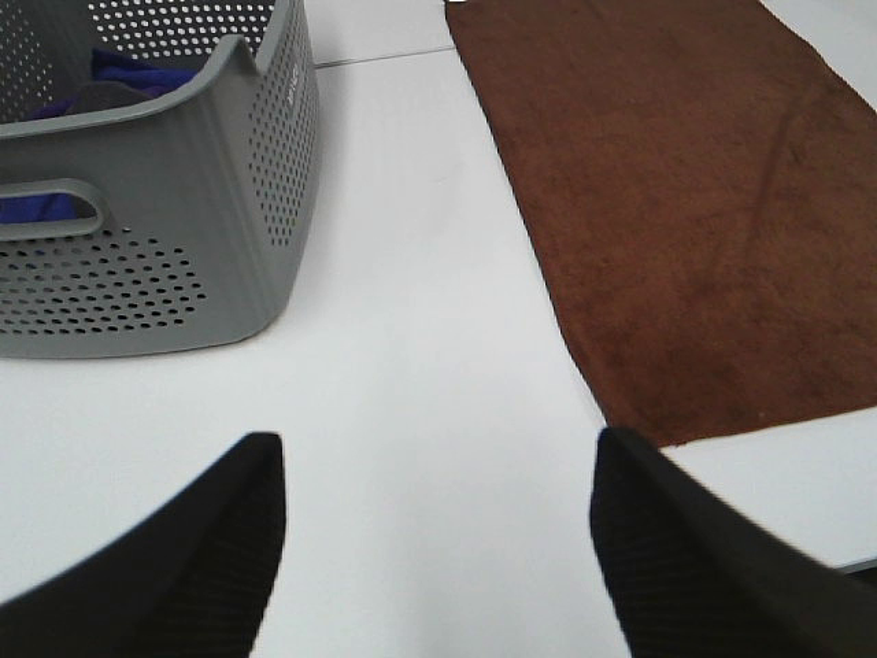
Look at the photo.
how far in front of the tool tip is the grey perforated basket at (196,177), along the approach 25.4 cm.
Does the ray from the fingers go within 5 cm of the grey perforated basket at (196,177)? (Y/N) N.
